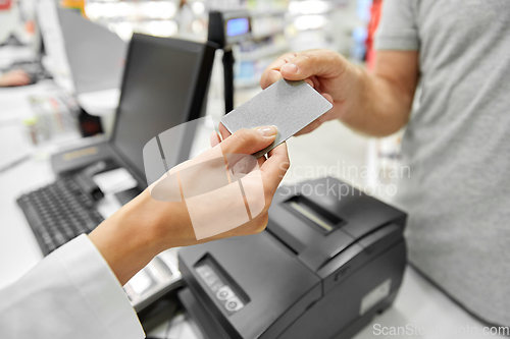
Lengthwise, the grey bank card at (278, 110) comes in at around 10.8 cm.
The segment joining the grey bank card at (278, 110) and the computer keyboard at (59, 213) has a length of 46.7 cm.
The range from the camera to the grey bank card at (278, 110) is 37.2 cm.
